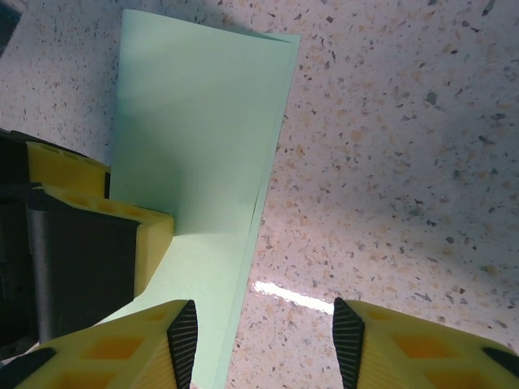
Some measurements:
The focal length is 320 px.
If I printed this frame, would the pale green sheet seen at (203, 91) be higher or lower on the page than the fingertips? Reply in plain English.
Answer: The pale green sheet seen at (203, 91) is higher in the frame.
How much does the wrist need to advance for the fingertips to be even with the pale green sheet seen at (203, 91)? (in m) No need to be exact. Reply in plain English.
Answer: Projected onto the approach axis, the distance from the fingertips to the pale green sheet seen at (203, 91) comes to 0.10 metres.
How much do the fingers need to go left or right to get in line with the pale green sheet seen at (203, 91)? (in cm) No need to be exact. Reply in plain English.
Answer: I need to move sideways to line up with the pale green sheet seen at (203, 91), and the move is 3 centimetres to the left.
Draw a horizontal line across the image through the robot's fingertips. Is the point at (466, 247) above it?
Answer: Yes.
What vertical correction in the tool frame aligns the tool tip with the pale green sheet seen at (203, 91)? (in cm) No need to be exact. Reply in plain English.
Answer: The TCP, moving up or down in the end effector's frame to center on the pale green sheet seen at (203, 91), needs to go 5 centimetres up.
